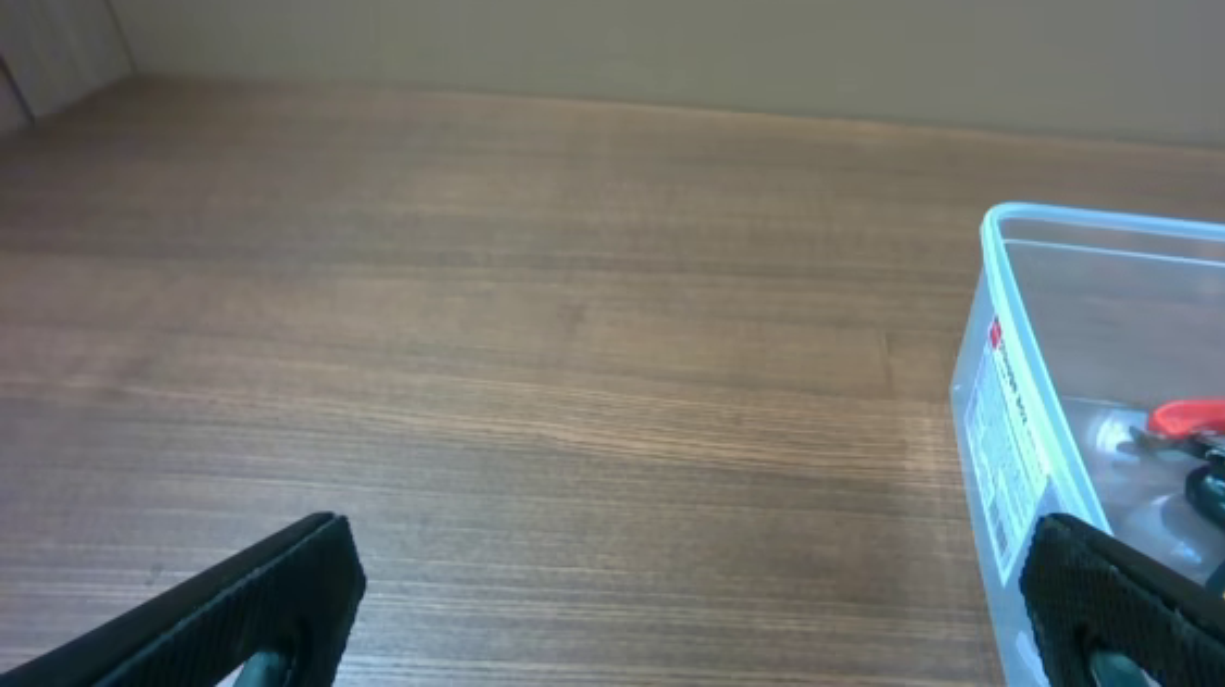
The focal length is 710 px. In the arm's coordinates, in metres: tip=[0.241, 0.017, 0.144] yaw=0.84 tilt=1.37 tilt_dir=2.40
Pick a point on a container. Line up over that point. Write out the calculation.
Container: pixel (1139, 309)
Going straight down, the gripper lands: below the image
Offset right in the image ≈ 0.196 m
Offset up in the image ≈ 0.185 m
Image right, in the arm's axes = (cos(yaw), sin(yaw)) = (cos(0.84), sin(0.84)) = (0.667, 0.745)
Image up, in the arm's axes = (-sin(yaw), cos(yaw)) = (-0.745, 0.667)
Move = offset right × image right + offset up × image up = 0.196 × (0.667, 0.745) + 0.185 × (-0.745, 0.667) = (-0.007, 0.269) m
Target = tip + move = (0.241, 0.017) + (-0.007, 0.269) = (0.234, 0.286) m
Length of the move = √((-0.007)² + 0.269²) = 0.269 m
Lined up before moving (within 0.02 m)? 0.269 ≥ 0.02, so no
